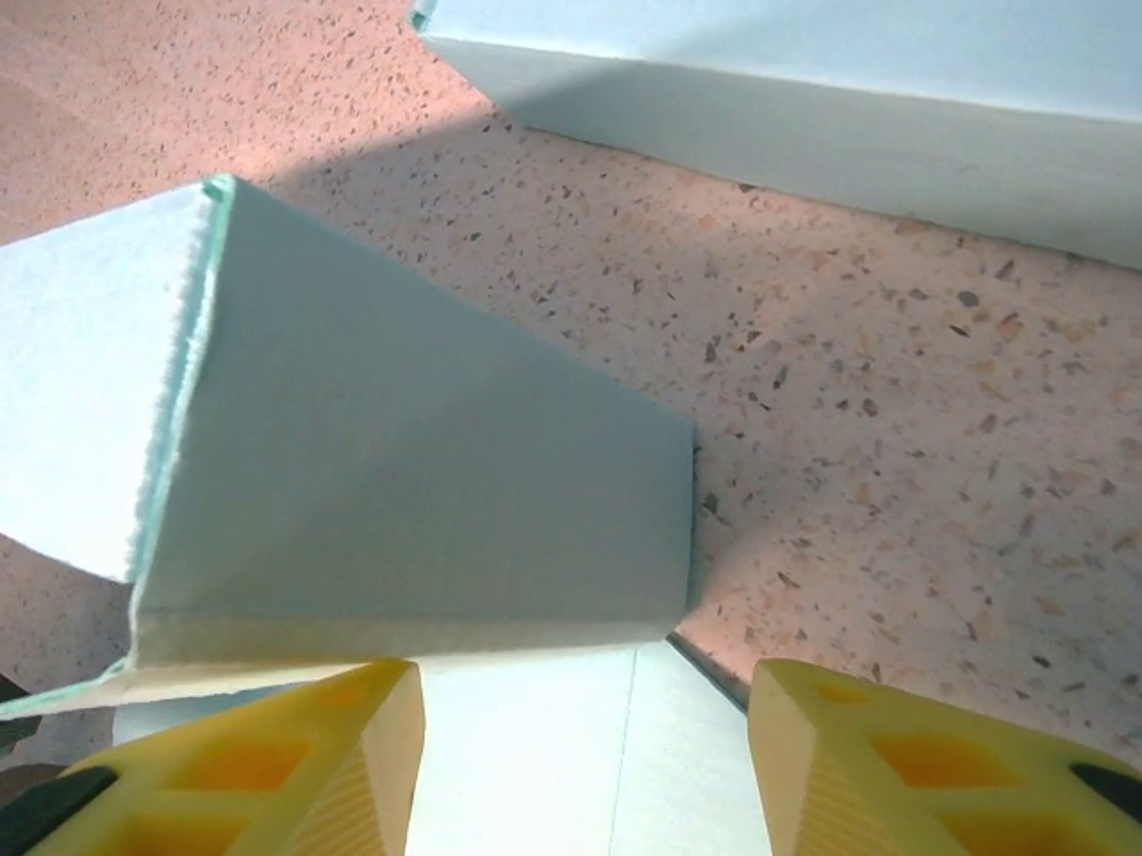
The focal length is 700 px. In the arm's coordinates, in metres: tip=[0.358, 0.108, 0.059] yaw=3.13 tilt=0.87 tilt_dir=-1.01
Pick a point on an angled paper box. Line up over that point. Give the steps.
Angled paper box: at (331, 468)
Spot straight below the gripper: (725, 666)
Gap right in the picture ~ -0.007 m
Gap up in the picture ~ 0.026 m
Picture right, in the arm's axes = (cos(yaw), sin(yaw)) = (cos(3.13), sin(3.13)) = (-1.000, 0.012)
Picture up, in the arm's axes = (-sin(yaw), cos(yaw)) = (-0.012, -1.000)
Move = gap right * picture right + gap up * picture up = -0.007 * (-1.000, 0.012) + 0.026 * (-0.012, -1.000) = (0.007, -0.026) m
Goal = tip + move = (0.358, 0.108) + (0.007, -0.026) = (0.365, 0.082) m
Distance to move = sqrt(0.007**2 + (-0.026)**2) = 0.027 m
Lined up to begin with (within 0.02 m)? 0.027 >= 0.02, so no
